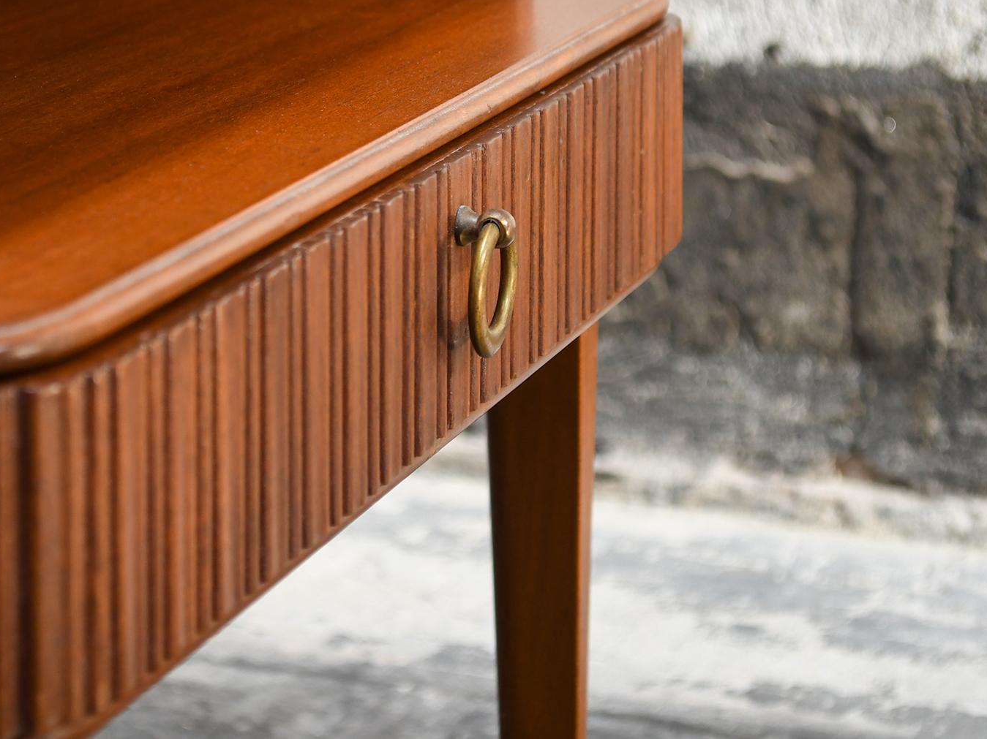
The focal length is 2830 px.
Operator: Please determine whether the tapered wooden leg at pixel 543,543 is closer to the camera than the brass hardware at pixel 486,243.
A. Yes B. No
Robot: B
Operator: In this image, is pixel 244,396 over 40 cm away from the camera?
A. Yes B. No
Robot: A
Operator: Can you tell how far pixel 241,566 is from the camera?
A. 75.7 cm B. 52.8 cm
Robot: A
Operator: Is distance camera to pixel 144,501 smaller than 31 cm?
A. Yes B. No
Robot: B
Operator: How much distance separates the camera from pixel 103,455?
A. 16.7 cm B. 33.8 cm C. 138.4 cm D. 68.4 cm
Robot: D
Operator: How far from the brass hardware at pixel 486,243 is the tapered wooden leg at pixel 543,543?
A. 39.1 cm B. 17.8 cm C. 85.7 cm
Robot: A
